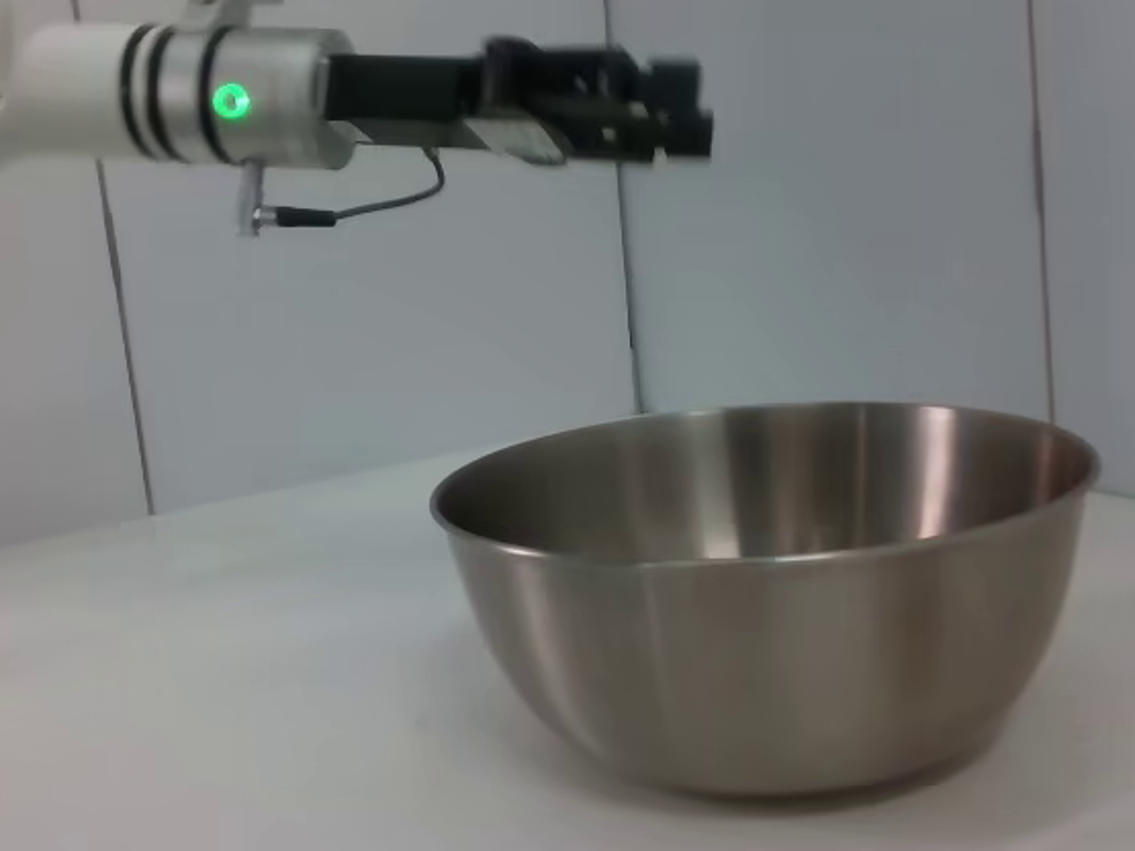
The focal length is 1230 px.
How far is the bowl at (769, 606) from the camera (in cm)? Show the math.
True size ≈ 17.7 cm
Edges: (477, 617), (1067, 585)
Apparent size = √((1067 − 477)² + (617 − 585)²) = 591 px
Depth = focal length × true size ÷ apparent size = 1230 × 17.7 ÷ 591 = 36.8 cm
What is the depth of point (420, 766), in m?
0.427
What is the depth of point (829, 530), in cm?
48.8
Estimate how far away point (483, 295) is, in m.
0.968
